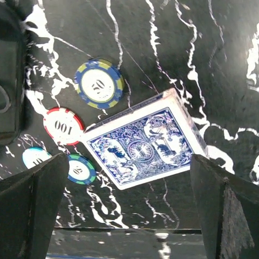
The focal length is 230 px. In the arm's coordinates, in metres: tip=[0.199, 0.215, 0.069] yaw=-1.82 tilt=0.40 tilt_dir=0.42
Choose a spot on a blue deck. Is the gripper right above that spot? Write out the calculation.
Blue deck: at (149, 146)
Where the gripper would land: (142, 128)
Gap right in the image ≈ 0.005 m
Gap up in the image ≈ -0.016 m
Image right, in the arm's axes = (cos(yaw), sin(yaw)) = (cos(-1.82), sin(-1.82)) = (-0.247, -0.969)
Image up, in the arm's axes = (-sin(yaw), cos(yaw)) = (0.969, -0.247)
Move = gap right × image right + gap up × image up = 0.005 × (-0.247, -0.969) + (-0.016) × (0.969, -0.247) = (-0.017, -0.001) m
Target = tip + move = (0.199, 0.215) + (-0.017, -0.001) = (0.182, 0.214) m
Distance to move = √((-0.017)² + (-0.001)²) = 0.017 m
Lined up (within 0.02 m)? 0.017 < 0.02, so yes
